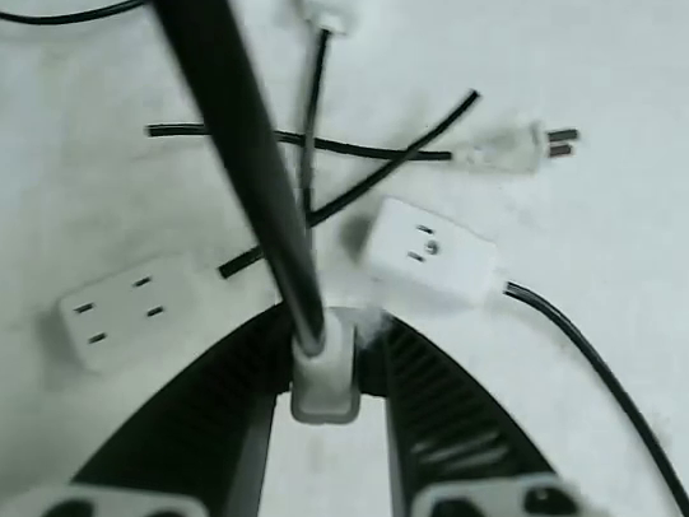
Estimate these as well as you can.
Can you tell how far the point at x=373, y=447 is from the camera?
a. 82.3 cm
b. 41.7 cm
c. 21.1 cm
c
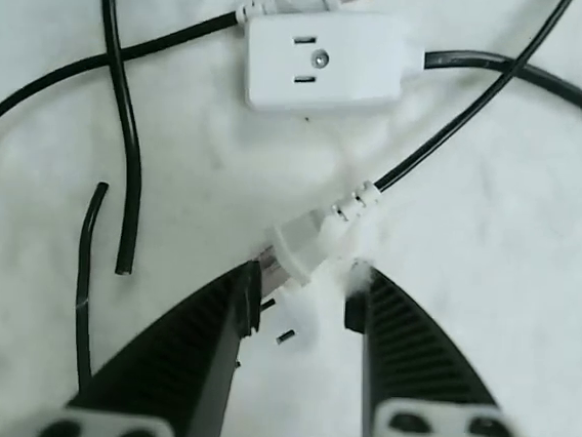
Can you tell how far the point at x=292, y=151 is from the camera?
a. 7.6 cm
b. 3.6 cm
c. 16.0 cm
c
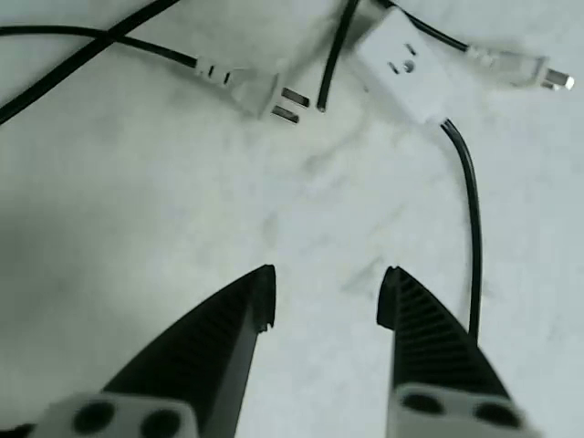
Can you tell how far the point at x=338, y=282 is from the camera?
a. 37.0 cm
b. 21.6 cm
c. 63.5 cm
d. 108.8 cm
b
